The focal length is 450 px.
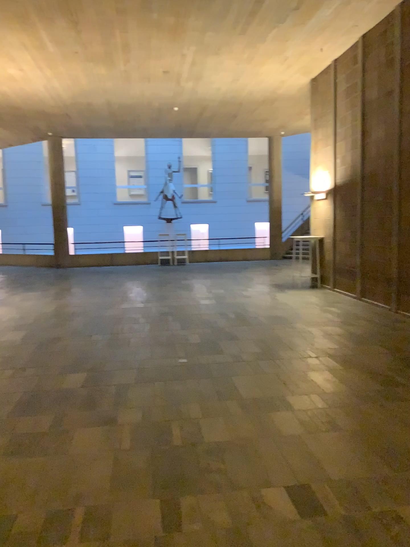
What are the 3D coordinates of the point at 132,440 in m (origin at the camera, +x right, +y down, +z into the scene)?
(-0.51, 1.23, 3.22)

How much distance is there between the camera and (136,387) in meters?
4.26

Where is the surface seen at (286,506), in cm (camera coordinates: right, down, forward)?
(45, 130, 246)

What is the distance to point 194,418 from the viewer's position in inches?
140

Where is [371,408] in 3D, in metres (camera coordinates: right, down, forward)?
(1.37, 1.15, 3.70)

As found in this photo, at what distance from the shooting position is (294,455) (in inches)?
117

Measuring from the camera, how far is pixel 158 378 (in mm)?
4480

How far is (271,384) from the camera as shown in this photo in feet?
14.0

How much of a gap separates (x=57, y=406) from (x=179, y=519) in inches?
73.1

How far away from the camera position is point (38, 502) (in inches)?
100

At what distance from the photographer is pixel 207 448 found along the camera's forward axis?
3.09 m

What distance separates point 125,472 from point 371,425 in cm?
184

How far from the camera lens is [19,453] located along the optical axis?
3088mm

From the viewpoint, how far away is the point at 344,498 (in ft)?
8.28

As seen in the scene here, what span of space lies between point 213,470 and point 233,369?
1905 millimetres
